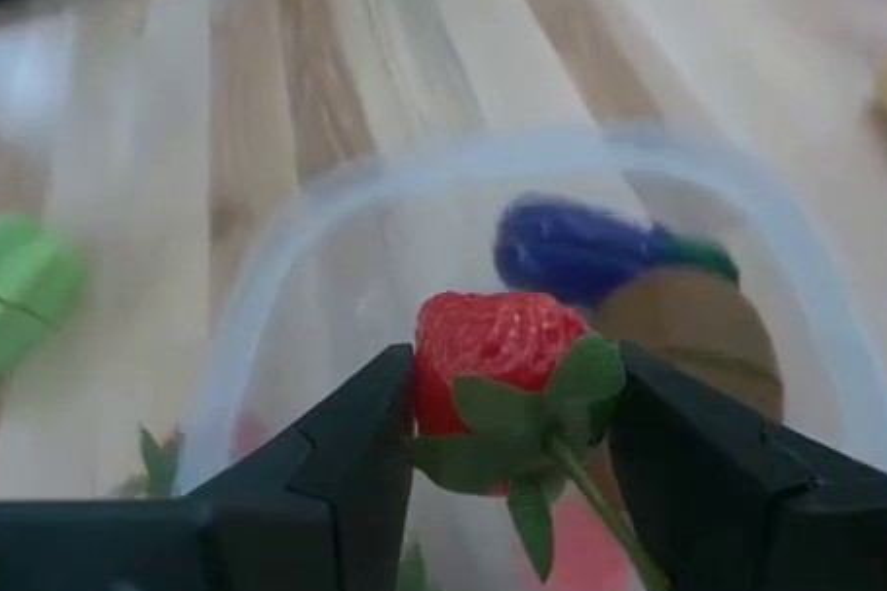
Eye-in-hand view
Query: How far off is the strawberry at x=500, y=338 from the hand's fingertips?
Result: 0.020 meters
